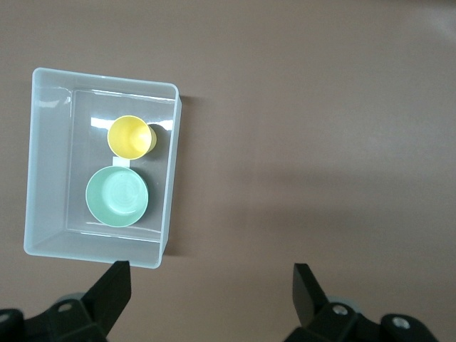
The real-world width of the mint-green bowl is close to 116 millimeters.
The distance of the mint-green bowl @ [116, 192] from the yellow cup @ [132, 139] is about 115 millimeters.
